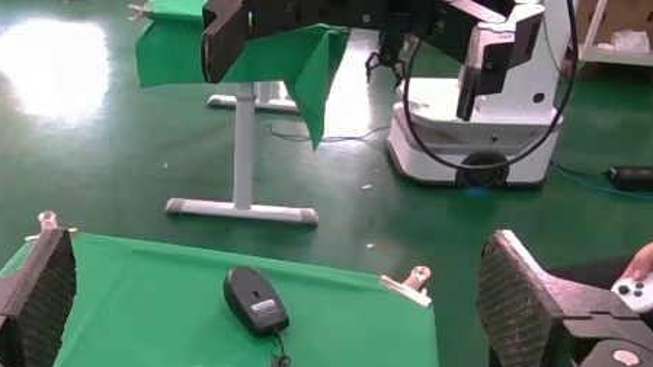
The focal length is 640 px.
- the black mouse grasp width (inches): 2.4
- camera range to the black mouse (inches): 31.9
